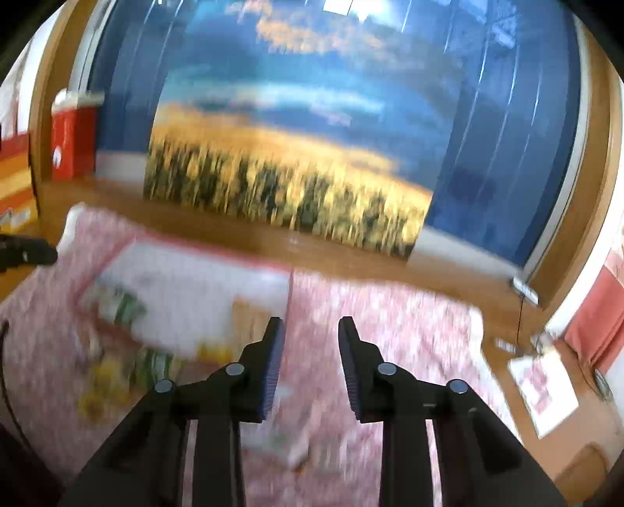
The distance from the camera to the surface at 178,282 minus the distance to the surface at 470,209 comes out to -13 centimeters.
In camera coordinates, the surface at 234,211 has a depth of 38 centimeters.
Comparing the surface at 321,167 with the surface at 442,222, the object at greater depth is the surface at 442,222.
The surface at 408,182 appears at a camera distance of 36 centimeters.
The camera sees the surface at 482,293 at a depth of 41 centimeters.
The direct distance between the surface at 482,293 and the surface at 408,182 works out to 28 centimeters.
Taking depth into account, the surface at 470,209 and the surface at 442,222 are 8 centimeters apart.
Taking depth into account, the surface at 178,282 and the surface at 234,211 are 15 centimeters apart.
